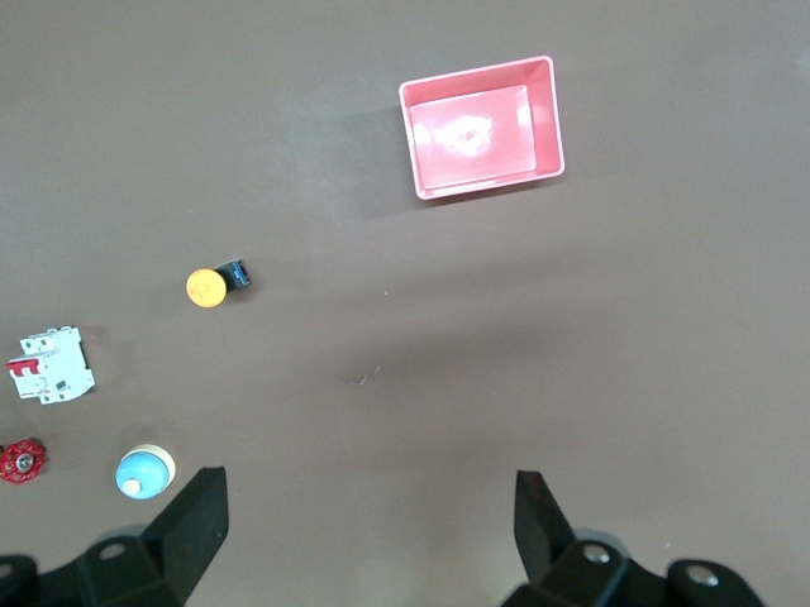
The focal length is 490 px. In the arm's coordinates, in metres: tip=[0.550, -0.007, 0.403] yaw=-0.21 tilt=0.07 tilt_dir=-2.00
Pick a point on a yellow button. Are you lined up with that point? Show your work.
Yellow button: pixel (206, 290)
Spot straight below the gripper: (400, 292)
Error right in the image ~ -0.190 m
Error up in the image ~ 0.018 m
Image right, in the arm's axes = (cos(yaw), sin(yaw)) = (cos(-0.21), sin(-0.21)) = (0.978, -0.208)
Image up, in the arm's axes = (-sin(yaw), cos(yaw)) = (0.208, 0.978)
Move = error right * image right + error up * image up = -0.190 * (0.978, -0.208) + 0.018 * (0.208, 0.978) = (-0.182, 0.057) m
Target = tip + move = (0.550, -0.007) + (-0.182, 0.057) = (0.368, 0.050) m
Length of the move = sqrt((-0.182)**2 + 0.057**2) = 0.191 m
Lined up (within 0.02 m)? 0.191 >= 0.02, so no
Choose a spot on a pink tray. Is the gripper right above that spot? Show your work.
Pink tray: pixel (482, 127)
Spot straight below the gripper: (400, 292)
Error right in the image ~ 0.091 m
Error up in the image ~ 0.180 m
Image right, in the arm's axes = (cos(yaw), sin(yaw)) = (cos(-0.21), sin(-0.21)) = (0.978, -0.208)
Image up, in the arm's axes = (-sin(yaw), cos(yaw)) = (0.208, 0.978)
Move = error right * image right + error up * image up = 0.091 * (0.978, -0.208) + 0.180 * (0.208, 0.978) = (0.126, 0.157) m
Target = tip + move = (0.550, -0.007) + (0.126, 0.157) = (0.676, 0.150) m
Length of the move = sqrt(0.126**2 + 0.157**2) = 0.201 m
Lined up (within 0.02 m)? 0.201 >= 0.02, so no
